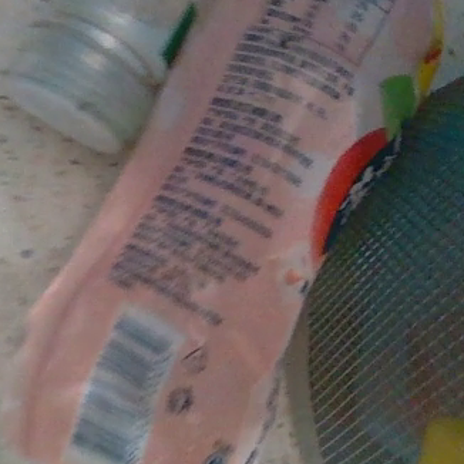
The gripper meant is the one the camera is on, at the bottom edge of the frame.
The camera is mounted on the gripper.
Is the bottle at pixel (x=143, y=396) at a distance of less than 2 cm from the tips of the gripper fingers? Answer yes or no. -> No.
